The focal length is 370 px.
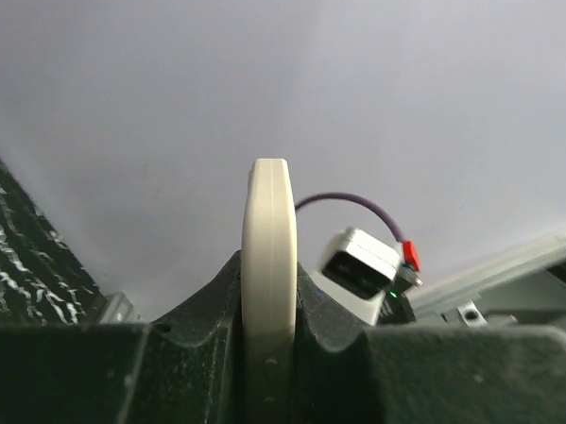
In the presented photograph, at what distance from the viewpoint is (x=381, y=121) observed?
62.7 cm

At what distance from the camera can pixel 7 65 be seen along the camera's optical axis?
1.827 ft

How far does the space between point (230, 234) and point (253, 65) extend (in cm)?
30.3

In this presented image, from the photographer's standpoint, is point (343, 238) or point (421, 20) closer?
point (343, 238)

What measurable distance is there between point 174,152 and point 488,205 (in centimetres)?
60.2

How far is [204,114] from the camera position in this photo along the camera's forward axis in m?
0.600

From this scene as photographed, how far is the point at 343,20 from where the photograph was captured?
1.813ft

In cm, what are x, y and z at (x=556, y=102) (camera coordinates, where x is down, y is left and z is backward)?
(-18.8, -46.8, -64.6)

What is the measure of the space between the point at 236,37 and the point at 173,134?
0.602 ft

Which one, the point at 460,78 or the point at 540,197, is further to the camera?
the point at 540,197

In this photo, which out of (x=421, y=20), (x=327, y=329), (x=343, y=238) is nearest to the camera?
(x=327, y=329)

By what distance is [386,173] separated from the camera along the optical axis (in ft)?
2.211

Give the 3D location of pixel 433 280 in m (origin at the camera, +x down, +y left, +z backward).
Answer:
(0.149, -0.323, -0.802)

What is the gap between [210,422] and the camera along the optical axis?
6.1 centimetres

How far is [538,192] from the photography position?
0.729 metres

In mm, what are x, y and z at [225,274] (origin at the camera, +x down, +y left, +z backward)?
(20, 18, -117)

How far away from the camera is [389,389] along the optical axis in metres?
0.031

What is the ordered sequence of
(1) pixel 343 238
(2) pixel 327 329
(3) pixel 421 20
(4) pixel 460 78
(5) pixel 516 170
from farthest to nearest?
(5) pixel 516 170, (4) pixel 460 78, (3) pixel 421 20, (1) pixel 343 238, (2) pixel 327 329

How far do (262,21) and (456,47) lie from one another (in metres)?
0.305

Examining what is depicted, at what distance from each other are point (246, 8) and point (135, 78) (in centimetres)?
20.2

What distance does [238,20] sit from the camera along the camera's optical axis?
54.6 cm

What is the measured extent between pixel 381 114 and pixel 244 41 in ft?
0.820

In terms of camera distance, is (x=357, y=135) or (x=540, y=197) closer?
(x=357, y=135)
